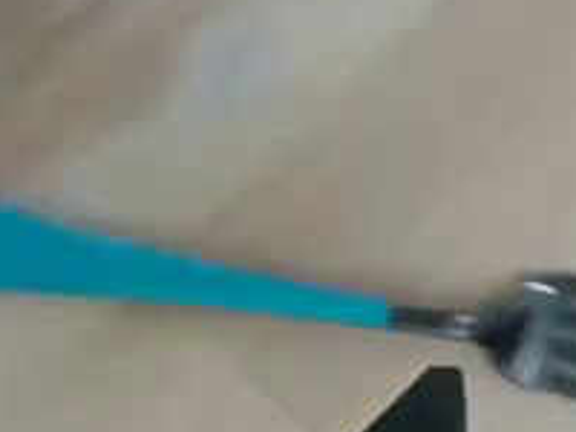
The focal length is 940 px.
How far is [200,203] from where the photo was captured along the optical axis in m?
0.143

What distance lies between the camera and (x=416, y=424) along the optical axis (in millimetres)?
87

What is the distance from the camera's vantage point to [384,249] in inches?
6.14

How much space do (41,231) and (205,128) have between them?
2.7 cm

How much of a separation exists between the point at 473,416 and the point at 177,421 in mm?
56

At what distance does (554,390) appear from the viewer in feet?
0.577

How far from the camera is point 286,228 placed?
0.489 feet

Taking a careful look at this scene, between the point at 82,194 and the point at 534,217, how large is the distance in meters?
0.078

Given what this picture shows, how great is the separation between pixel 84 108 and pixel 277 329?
0.151 ft

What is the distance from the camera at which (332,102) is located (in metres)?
0.146

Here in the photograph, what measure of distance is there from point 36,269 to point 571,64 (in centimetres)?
9.4

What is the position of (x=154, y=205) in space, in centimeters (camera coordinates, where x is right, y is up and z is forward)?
(-1.9, 0.1, 14.1)

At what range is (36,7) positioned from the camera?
0.425 ft

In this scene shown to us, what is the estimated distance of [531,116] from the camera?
0.522ft

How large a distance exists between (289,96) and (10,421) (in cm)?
6.3

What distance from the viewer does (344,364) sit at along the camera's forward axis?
0.159 meters

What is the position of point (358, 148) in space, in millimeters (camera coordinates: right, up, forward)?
(12, 11, 150)

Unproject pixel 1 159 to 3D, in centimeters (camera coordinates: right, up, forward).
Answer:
(-3.8, 0.7, 13.3)
